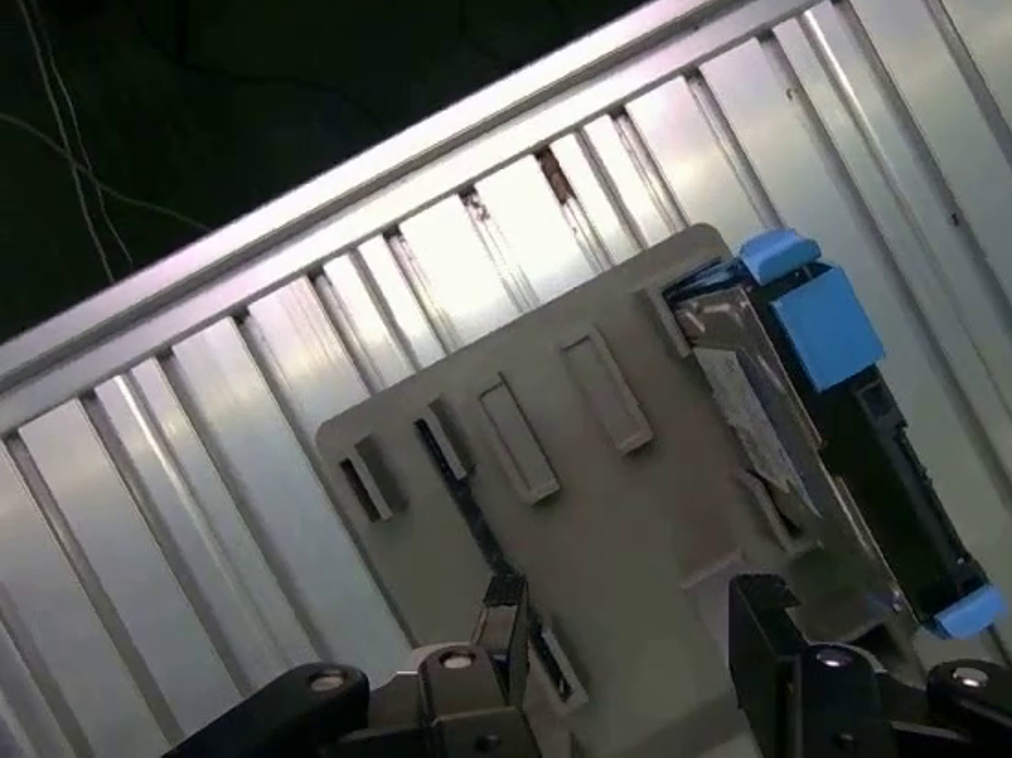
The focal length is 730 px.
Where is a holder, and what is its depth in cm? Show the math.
Pixel: (552, 482)
Edge pixels: (515, 320), (701, 718)
Size in pixels = sqrt((701 - 515)^2 + (718 - 320)^2) = 439 px
True size ≈ 20.2 cm
Distance = focal length * true size / size in pixels = 730 * 20.2 / 439 = 33.6 cm
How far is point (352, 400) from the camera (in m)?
0.338
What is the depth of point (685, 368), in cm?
33.2
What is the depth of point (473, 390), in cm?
32.1
